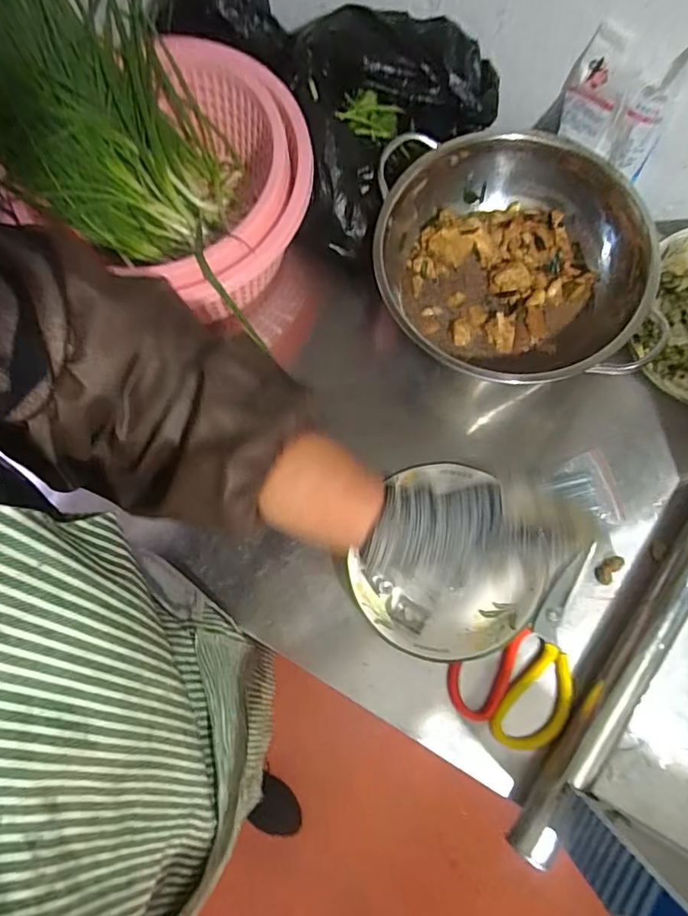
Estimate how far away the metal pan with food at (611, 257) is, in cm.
50.7
